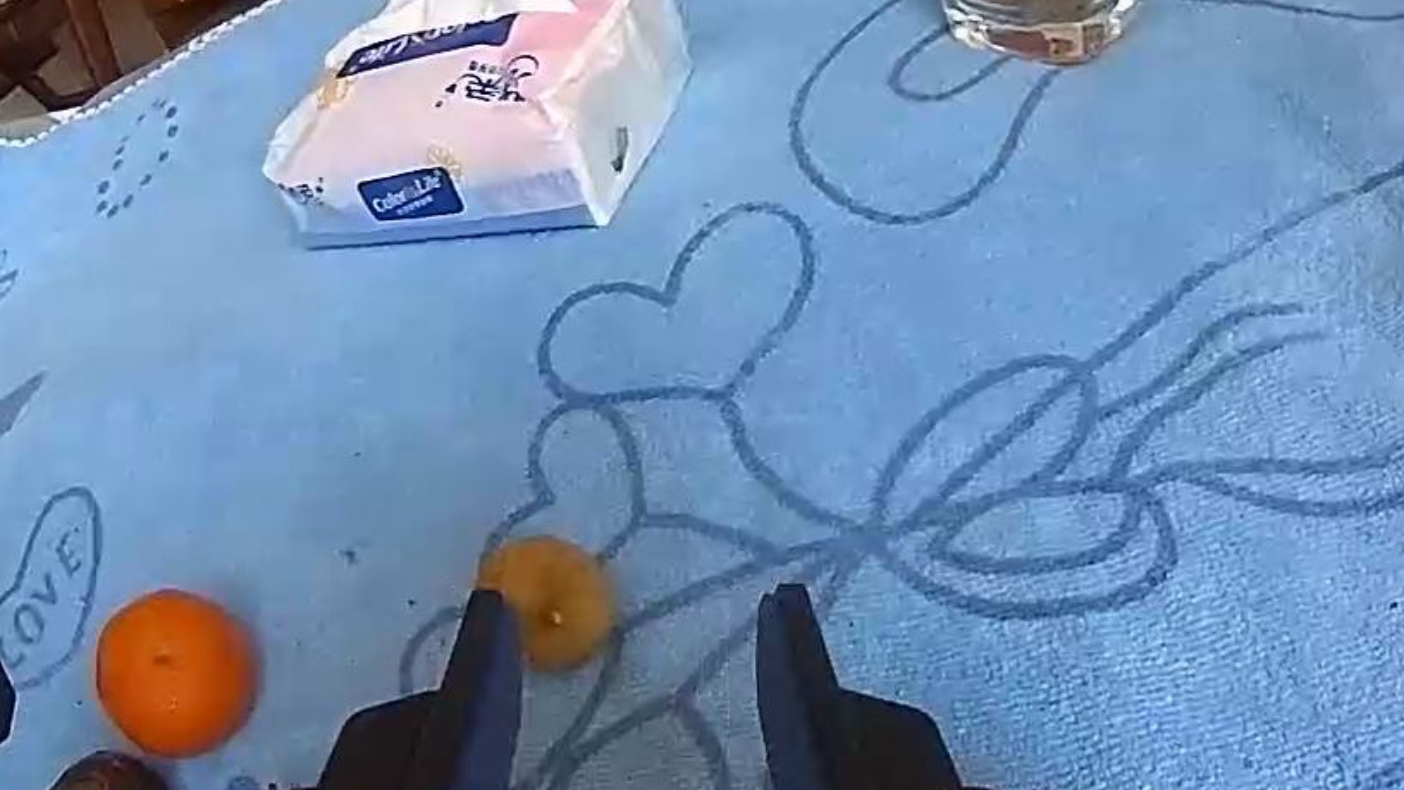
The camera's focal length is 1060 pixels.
Measured along its longest side, the tissue pack is about 14.0 cm.
The tissue pack lies at roughly 29.7 cm from the camera.
The Euclidean distance from the brown fruit at 565,599 to the round orange at 174,661 measures 9.3 cm.
From the lens, the brown fruit at 565,599 is about 20.2 cm away.
